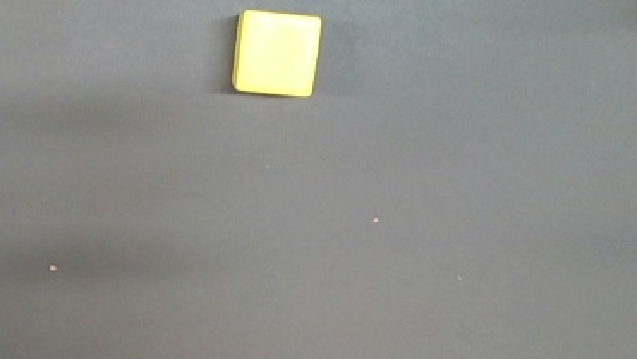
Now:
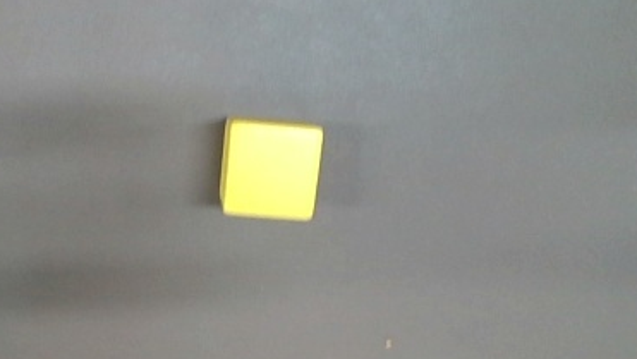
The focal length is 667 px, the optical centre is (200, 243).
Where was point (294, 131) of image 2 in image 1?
[296, 20]
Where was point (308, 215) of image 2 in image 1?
[308, 93]
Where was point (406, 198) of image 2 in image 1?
[392, 88]
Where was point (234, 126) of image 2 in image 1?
[245, 15]
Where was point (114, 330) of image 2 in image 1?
[138, 201]
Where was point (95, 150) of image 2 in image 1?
[126, 40]
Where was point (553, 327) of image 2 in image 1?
[517, 206]
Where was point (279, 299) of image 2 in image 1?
[281, 176]
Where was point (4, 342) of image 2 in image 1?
[43, 210]
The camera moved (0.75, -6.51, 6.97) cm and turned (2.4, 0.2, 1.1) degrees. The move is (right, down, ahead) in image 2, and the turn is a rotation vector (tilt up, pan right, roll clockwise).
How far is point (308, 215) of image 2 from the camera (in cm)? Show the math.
Match in image 1: (308, 93)
Lens distortion: small
Corrected for the turn = (308, 93) rotated by (-2.4, -0.2, -1.1) degrees = (302, 120)
Shift in y = 120 - 215 = -95 px
Pixels from centre = 120 - 243 = -123 px
Depth = (focal length × move down - pixels from centre × move ahead) / shift = (667 × (-6.51) - (-123) × 6.97) / (-95) = (-4342.17 - (-857.31)) / (-95) = -3484.86 / (-95) = 36.7 cm
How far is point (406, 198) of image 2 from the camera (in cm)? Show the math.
Match in image 1: (392, 88)
Lens distortion: small
Corrected for the turn = (392, 88) rotated by (-2.4, -0.2, -1.1) degrees = (385, 114)
Shift in y = 114 - 198 = -84 px
Pixels from centre = 114 - 243 = -129 px
Depth = (focal length × move down - pixels from centre × move ahead) / shift = (667 × (-6.51) - (-129) × 6.97) / (-84) = (-4342.17 - (-899.13)) / (-84) = -3443.04 / (-84) = 41.0 cm
